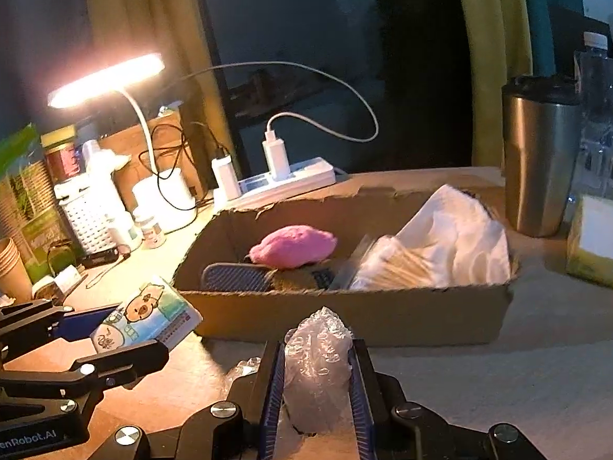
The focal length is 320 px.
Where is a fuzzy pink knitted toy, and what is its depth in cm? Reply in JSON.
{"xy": [291, 246], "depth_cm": 24.6}
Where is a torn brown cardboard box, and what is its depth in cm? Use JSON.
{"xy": [465, 315], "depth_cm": 19.0}
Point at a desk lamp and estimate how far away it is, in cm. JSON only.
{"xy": [162, 194], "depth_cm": 46.1}
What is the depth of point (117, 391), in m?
0.244
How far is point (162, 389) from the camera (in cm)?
24.3
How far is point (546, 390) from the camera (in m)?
0.169
